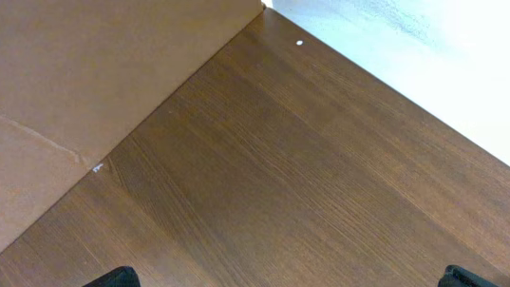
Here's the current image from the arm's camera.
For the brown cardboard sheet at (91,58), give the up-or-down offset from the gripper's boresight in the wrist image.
1.2 inches up in the tool frame.
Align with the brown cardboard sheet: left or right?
Left, no doubt.
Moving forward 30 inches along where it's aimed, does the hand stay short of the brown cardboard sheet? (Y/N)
N.
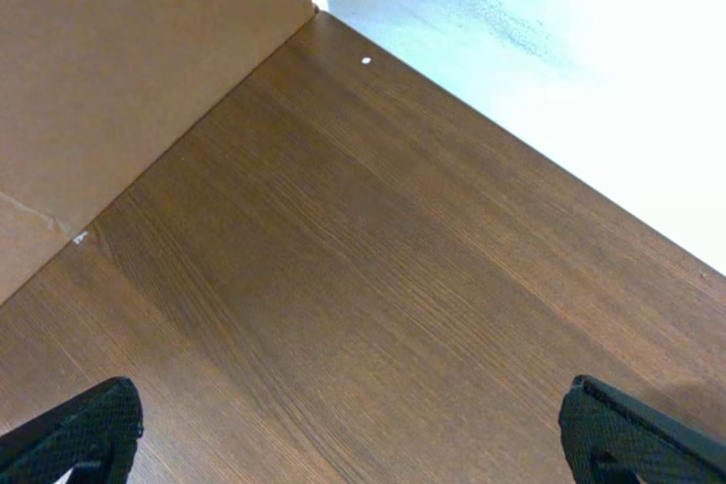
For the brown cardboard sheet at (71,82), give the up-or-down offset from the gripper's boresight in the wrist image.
1.2 inches up in the tool frame.
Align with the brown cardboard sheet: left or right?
Left, no doubt.
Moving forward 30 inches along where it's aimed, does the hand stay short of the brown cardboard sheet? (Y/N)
N.
